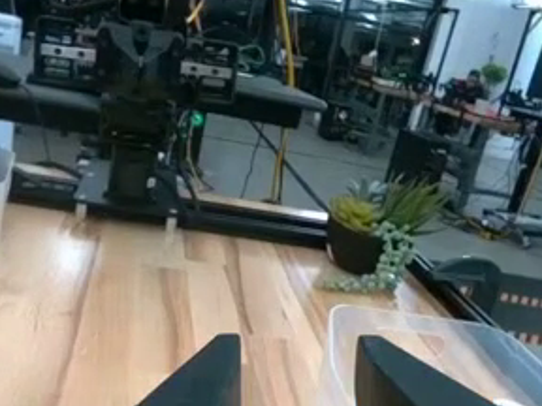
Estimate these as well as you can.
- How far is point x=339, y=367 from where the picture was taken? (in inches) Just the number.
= 15.7
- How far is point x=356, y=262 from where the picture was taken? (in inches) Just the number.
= 27.3
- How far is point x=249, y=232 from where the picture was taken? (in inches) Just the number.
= 29.4
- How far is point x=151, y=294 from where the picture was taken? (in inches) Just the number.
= 21.0
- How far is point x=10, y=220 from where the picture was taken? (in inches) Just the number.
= 24.3
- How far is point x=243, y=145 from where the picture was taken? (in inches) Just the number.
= 139.0
